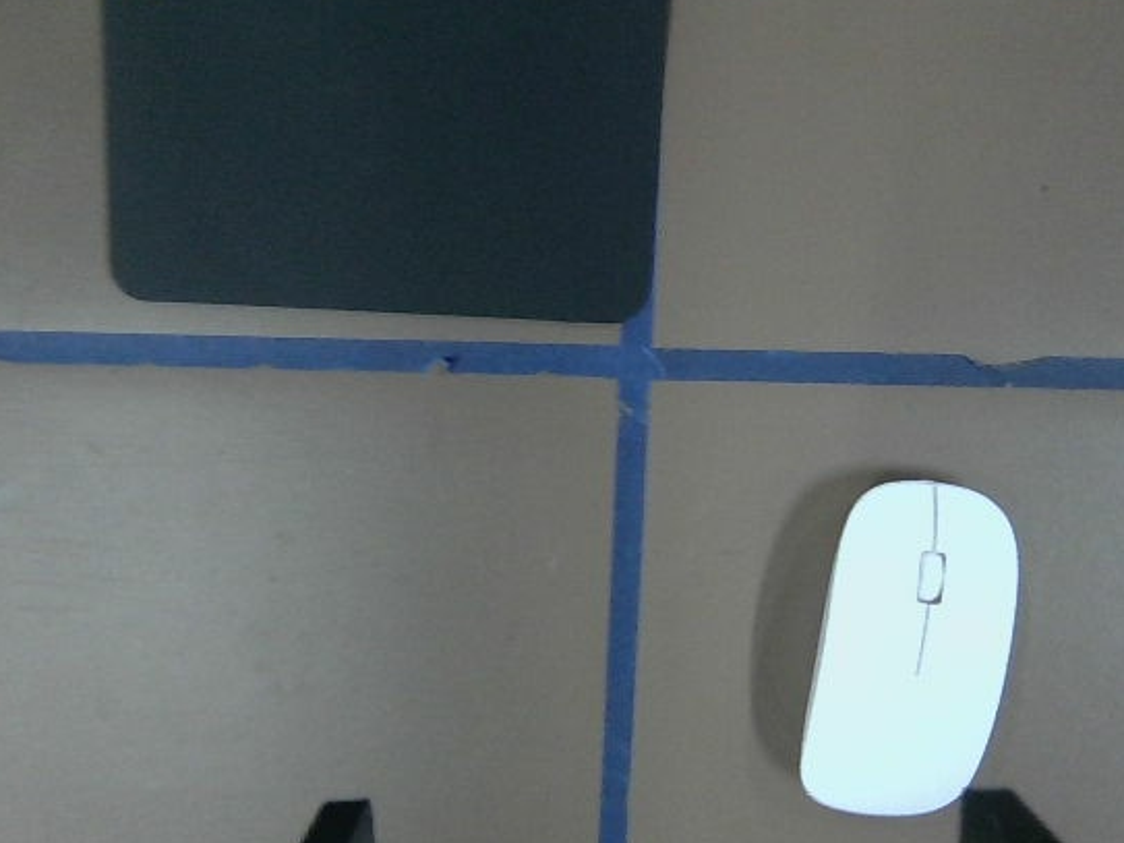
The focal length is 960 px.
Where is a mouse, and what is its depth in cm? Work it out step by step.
Location: (909, 676)
Endpoints: (885, 814), (943, 483)
Size in the image = √((943 - 885)² + (814 - 483)²) = 336 px
Physical size ≈ 10.9 cm
Depth = focal length · physical size / size in the image = 960 · 10.9 / 336 = 31.1 cm
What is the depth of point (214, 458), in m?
0.301
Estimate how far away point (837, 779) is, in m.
0.307
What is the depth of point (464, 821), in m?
0.329
